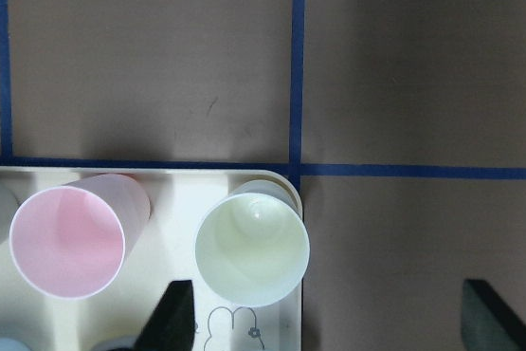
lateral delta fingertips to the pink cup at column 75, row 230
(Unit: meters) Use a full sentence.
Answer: The left/right gap between the gripper fingers and the pink cup at column 75, row 230 measures 0.173 m to the left.
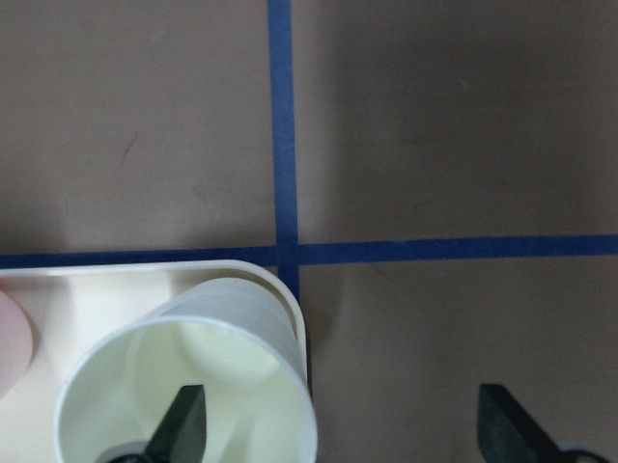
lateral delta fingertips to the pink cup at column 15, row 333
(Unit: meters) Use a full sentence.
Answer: The left/right gap between the gripper fingers and the pink cup at column 15, row 333 measures 0.145 m to the left.
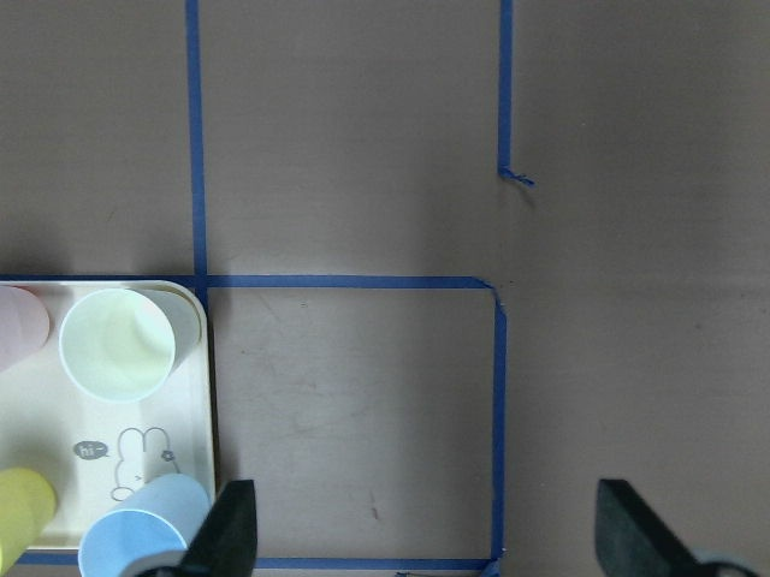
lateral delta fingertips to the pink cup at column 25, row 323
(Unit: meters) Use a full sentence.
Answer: The left/right gap between the gripper fingers and the pink cup at column 25, row 323 measures 0.283 m to the left.
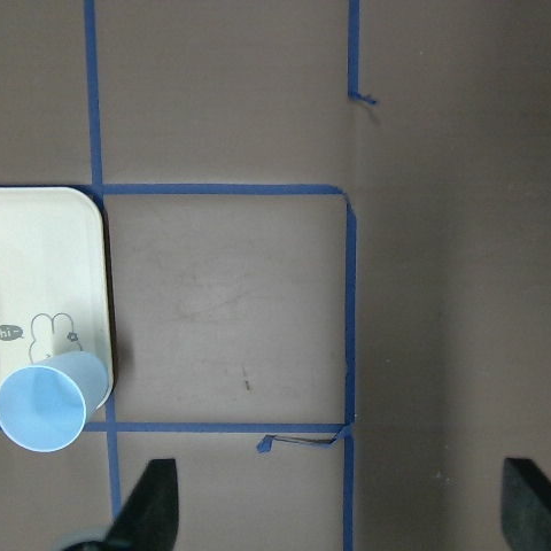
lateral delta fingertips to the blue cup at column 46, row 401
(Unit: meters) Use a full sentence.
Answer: The left/right gap between the gripper fingers and the blue cup at column 46, row 401 measures 0.256 m to the left.
